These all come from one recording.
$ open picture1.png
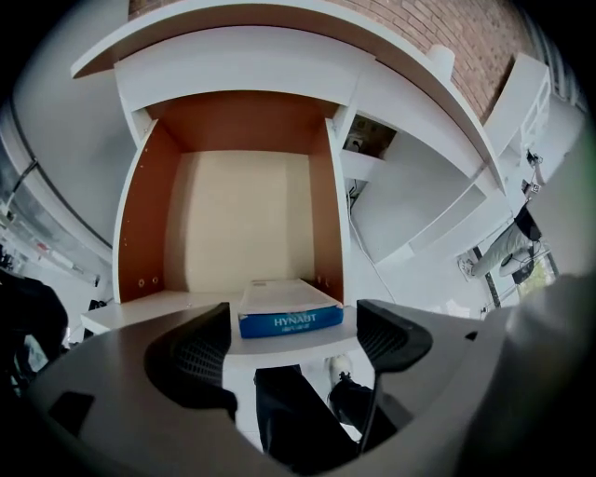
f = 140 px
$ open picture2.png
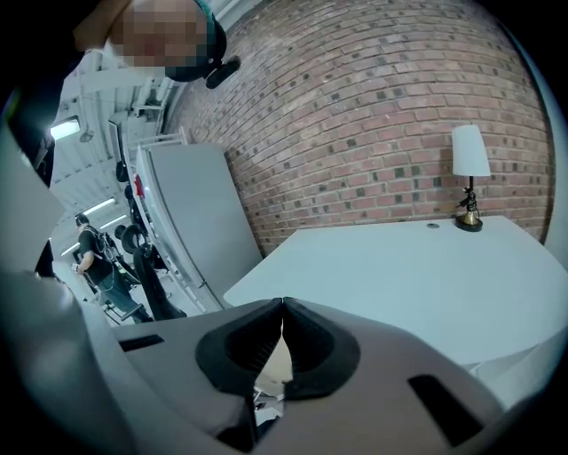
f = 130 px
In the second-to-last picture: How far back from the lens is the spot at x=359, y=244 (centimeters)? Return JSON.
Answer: {"value_cm": 83.1}
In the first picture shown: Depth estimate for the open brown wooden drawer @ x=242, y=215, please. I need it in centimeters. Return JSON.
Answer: {"value_cm": 23.4}
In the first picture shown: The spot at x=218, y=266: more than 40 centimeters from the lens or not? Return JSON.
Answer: {"value": false}
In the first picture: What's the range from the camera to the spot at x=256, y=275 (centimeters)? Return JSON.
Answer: {"value_cm": 22.5}
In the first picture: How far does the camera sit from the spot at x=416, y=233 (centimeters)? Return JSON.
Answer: {"value_cm": 48.8}
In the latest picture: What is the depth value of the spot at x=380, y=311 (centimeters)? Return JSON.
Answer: {"value_cm": 23.0}
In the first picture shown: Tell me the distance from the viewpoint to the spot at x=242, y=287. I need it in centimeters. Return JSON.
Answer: {"value_cm": 21.8}
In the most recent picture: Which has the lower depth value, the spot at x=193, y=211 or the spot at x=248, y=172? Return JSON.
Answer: {"value": "spot at x=193, y=211"}
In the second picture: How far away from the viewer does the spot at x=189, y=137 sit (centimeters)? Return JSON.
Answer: {"value_cm": 104.4}
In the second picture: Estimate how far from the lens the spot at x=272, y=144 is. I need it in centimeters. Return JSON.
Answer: {"value_cm": 70.7}
